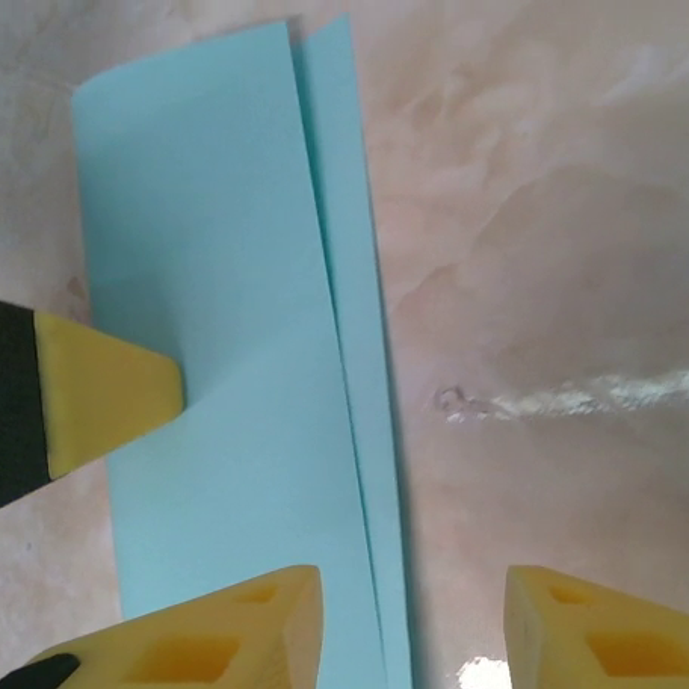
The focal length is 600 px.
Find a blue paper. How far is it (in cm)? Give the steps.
Position in the image: (325, 59)
Endpoints: (320, 32), (410, 657)
Apparent size = sqrt((410 - 320)^2 + (657 - 32)^2) = 631 px
Real size ≈ 16.3 cm
Distance = focal length * real size / apparent size = 600 * 16.3 / 631 = 15.5 cm
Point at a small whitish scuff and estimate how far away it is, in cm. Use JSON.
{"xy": [608, 393], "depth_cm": 11.6}
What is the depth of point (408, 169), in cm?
14.2
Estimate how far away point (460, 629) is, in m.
0.136
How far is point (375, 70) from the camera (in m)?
0.148
